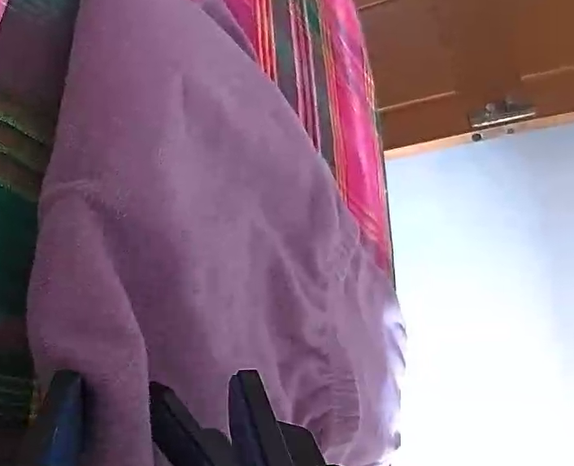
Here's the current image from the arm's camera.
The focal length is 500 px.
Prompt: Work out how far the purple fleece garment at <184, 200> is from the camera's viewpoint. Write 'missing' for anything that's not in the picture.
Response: 0.15 m

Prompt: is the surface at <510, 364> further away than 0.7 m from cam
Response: Yep

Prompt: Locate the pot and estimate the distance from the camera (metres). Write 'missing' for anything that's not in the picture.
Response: missing

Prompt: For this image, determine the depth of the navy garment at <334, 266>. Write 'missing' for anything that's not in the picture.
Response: missing

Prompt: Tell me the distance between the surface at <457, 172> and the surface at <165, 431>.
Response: 1.55 m

